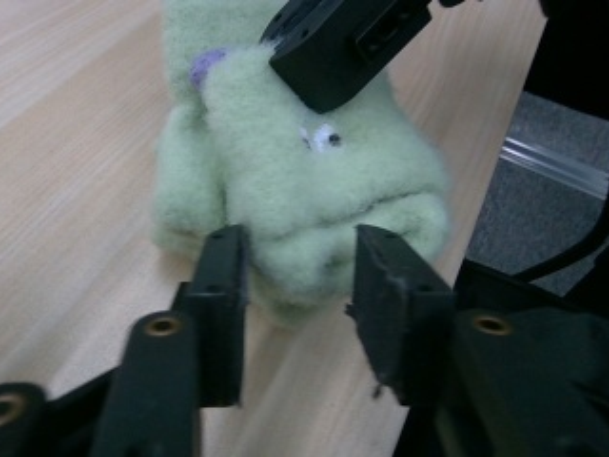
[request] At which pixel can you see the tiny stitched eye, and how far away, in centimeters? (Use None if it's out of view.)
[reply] (x=322, y=138), 12 cm
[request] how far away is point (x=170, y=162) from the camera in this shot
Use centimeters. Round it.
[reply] About 13 cm.
